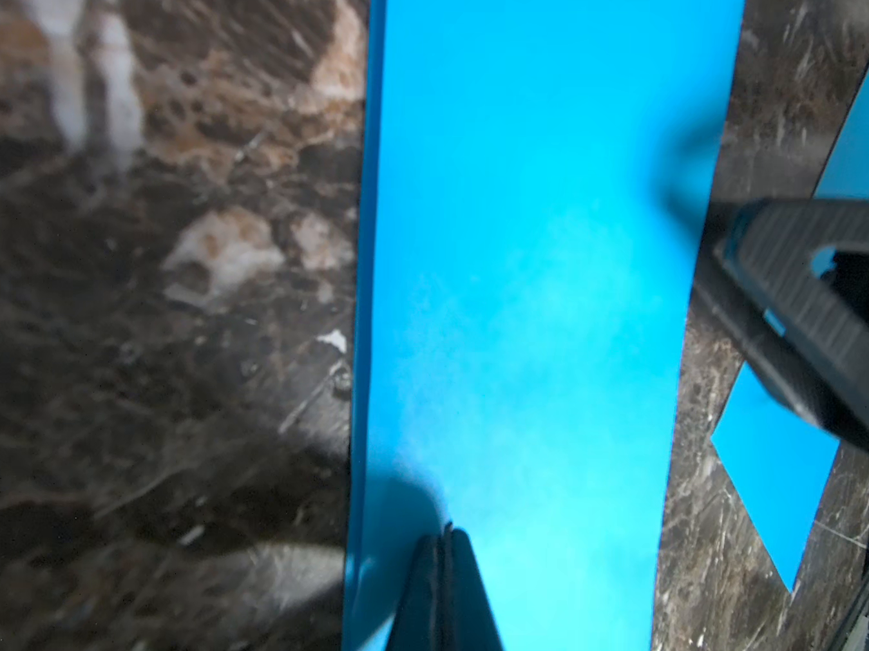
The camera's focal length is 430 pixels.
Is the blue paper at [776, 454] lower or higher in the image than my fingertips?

Higher

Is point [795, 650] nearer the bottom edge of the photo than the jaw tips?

Yes

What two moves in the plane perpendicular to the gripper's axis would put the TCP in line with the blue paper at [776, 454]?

Right 188 millimeters, then down 87 millimeters

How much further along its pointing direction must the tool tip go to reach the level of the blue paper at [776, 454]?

About 114 millimeters

